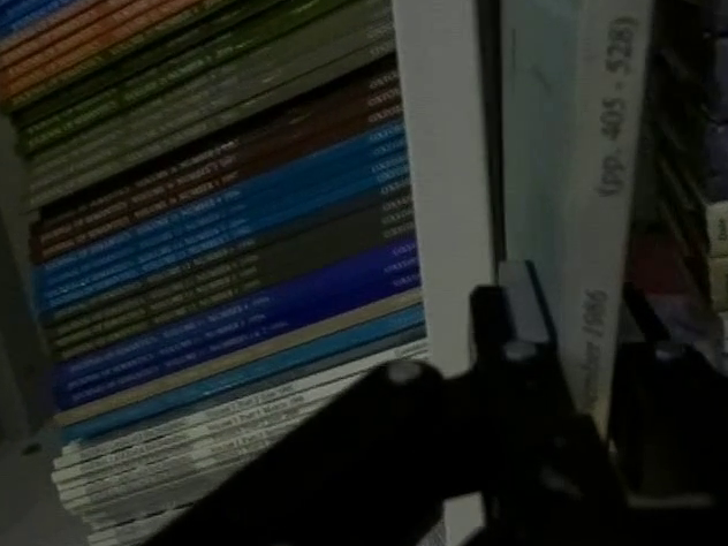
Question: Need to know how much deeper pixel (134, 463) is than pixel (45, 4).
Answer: roughly 7.0 cm

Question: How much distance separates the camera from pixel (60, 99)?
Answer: roughly 41.0 cm

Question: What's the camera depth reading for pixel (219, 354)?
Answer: roughly 42.6 cm

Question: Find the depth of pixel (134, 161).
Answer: roughly 40.5 cm

